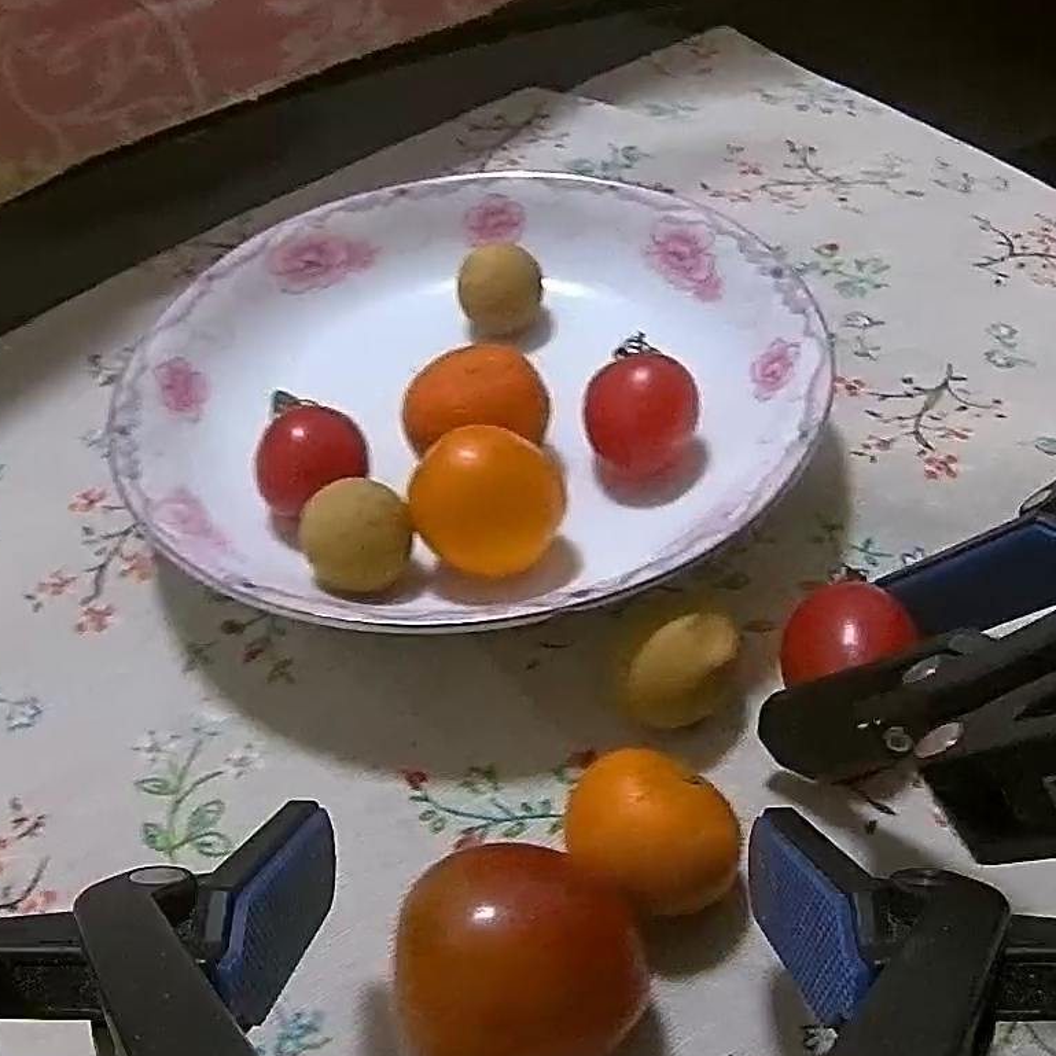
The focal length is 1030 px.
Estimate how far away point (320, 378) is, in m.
0.276
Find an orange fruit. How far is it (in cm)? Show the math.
Location: (654, 824)
Edges: (582, 773), (728, 889)
Size in pixels = sqrt((728 - 582)^2 + (889 - 773)^2) = 186 px
Physical size: about 3.2 cm
Depth = focal length * physical size / size in pixels = 1030 * 3.2 / 186 = 17.7 cm
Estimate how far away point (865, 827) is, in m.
0.191
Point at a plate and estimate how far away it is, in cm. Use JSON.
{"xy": [333, 304], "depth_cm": 29.2}
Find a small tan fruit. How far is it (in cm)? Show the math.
Location: (356, 526)
Edges: (298, 536), (412, 536)
Size in pixels = 412 - 298 = 114 px
Physical size: about 2.5 cm
Depth = focal length * physical size / size in pixels = 1030 * 2.5 / 114 = 22.6 cm
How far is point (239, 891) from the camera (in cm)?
11.0
